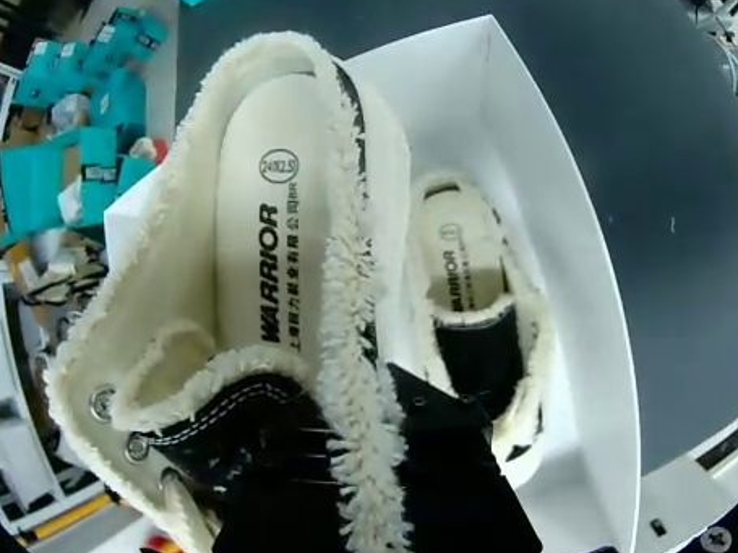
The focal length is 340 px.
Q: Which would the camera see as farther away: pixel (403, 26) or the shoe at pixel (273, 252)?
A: That's pixel (403, 26).
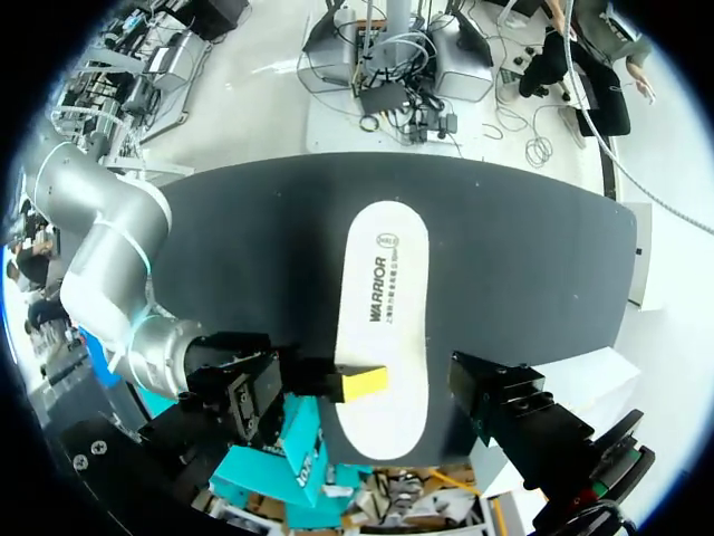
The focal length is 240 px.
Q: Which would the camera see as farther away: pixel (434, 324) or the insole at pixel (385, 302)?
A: That's pixel (434, 324).
